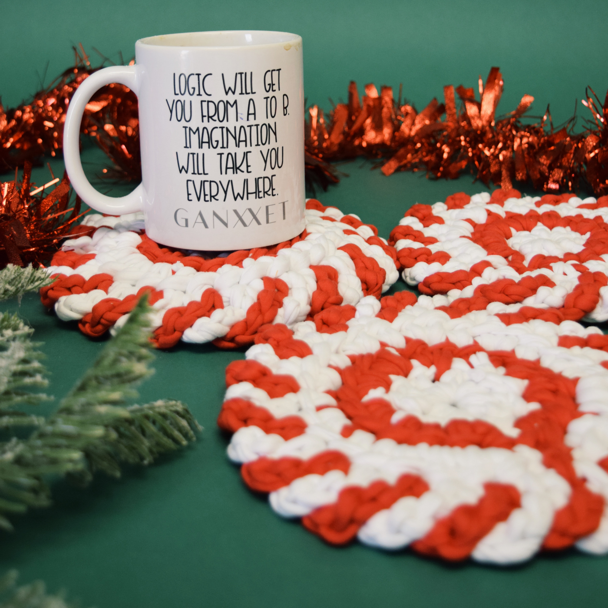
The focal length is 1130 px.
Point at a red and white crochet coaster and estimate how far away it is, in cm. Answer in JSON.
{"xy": [219, 279], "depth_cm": 53.1}
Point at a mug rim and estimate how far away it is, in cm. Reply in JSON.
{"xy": [217, 33], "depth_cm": 57.7}
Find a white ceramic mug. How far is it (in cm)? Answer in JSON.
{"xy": [209, 138], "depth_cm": 53.5}
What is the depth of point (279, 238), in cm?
56.4
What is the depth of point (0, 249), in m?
0.568
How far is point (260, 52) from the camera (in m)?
0.527
